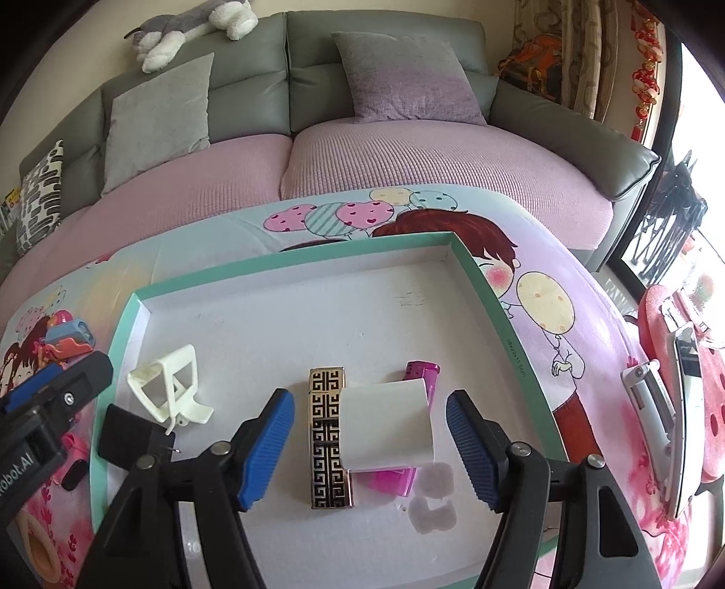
Operator: Find the depth of the surface at [285, 529]. (in cm) A rough figure will do.
Robot: Approx. 12 cm.
Operator: Find the depth of the surface at [488, 403]. (in cm) A rough figure will do.
Robot: Approx. 16 cm.
Operator: Find the depth of the surface at [588, 341]. (in cm) A rough figure will do.
Robot: Approx. 18 cm.
Operator: Find the depth of the surface at [597, 230]. (in cm) A rough figure will do.
Robot: Approx. 51 cm.
Operator: Find the depth of the surface at [308, 264]. (in cm) A rough figure will do.
Robot: Approx. 21 cm.
Operator: Find the depth of the surface at [278, 274]. (in cm) A rough figure will do.
Robot: Approx. 21 cm.
Operator: Tell me how far into the scene the surface at [507, 364] sits, measured from the camera. (in cm) A rough figure will do.
Robot: Approx. 16 cm.
Operator: How far are the surface at [278, 274] and the surface at [488, 403] from each other? (in cm) A rough figure will do.
Robot: Approx. 18 cm.
